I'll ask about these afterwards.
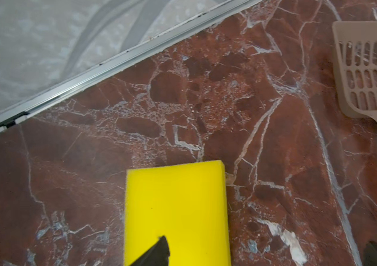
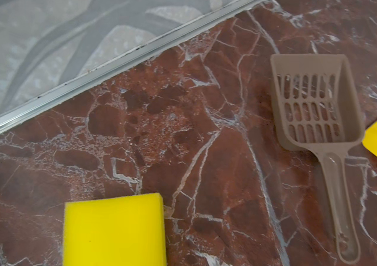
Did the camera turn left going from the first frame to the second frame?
no
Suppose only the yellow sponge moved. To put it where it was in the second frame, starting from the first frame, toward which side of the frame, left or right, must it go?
left
